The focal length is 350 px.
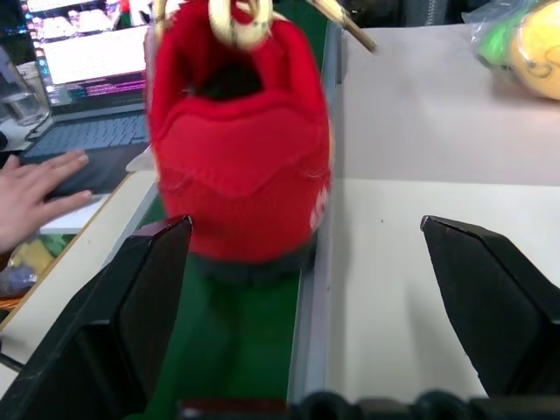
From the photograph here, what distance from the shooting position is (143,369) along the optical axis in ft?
0.222

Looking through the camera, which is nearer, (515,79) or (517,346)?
(517,346)

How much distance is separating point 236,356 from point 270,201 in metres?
0.051

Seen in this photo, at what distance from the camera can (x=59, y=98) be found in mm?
626

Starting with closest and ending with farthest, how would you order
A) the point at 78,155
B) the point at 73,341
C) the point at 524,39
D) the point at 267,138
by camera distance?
the point at 73,341, the point at 267,138, the point at 524,39, the point at 78,155

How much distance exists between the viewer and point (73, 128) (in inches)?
23.93

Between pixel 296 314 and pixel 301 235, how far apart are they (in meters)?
0.027

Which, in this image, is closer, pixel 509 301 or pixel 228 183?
pixel 509 301

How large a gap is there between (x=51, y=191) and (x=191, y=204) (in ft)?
1.318

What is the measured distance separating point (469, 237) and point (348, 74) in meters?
0.360

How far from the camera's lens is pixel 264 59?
11.4 centimetres

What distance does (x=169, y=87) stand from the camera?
0.115 m

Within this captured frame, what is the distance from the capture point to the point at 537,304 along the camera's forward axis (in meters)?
0.062

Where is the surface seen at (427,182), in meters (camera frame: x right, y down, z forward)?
(0.103, -0.019, 0.242)

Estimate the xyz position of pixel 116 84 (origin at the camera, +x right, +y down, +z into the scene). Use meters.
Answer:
(-0.283, -0.218, 0.598)

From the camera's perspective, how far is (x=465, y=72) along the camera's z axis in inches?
14.26

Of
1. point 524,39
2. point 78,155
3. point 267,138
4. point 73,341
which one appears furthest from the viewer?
point 78,155

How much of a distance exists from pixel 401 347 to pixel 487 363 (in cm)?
8.8

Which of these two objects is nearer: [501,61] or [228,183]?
[228,183]

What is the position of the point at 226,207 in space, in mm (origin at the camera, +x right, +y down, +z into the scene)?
(-17, -1, 110)

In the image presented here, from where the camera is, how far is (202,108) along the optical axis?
0.101 m

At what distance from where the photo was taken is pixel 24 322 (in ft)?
0.645

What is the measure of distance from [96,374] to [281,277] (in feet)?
0.248
